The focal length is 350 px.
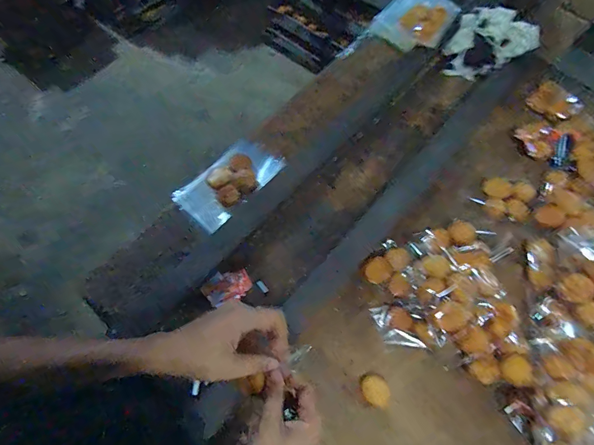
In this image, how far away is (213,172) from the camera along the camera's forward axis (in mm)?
736

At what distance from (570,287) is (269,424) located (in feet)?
2.062

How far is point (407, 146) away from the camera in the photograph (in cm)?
84.2

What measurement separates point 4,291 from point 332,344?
57.1 centimetres

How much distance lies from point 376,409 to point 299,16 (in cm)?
168.8

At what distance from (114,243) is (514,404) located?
31.03 inches

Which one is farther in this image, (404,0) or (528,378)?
(404,0)

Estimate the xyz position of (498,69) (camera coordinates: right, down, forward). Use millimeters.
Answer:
(499, -384, 929)

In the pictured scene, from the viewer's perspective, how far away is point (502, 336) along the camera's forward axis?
62.1 cm

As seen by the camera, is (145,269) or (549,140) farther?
(549,140)

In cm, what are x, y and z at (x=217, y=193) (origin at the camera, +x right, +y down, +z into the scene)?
(-16.7, -6.0, 72.8)

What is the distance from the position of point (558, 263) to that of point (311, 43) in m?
1.508

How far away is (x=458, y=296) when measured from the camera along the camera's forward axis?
24.70 inches

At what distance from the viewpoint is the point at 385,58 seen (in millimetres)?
928

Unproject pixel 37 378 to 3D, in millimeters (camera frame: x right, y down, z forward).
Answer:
(-259, 156, 330)

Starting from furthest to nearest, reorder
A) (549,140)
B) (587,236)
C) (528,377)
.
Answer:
1. (549,140)
2. (587,236)
3. (528,377)

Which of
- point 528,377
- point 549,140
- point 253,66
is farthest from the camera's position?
point 253,66

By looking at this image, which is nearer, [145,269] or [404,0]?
[145,269]

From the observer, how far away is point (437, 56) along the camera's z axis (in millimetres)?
947

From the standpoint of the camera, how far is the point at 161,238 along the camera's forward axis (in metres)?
0.708

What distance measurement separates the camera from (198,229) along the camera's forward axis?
0.725 metres

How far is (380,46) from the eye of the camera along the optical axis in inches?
36.60

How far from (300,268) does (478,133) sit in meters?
0.550
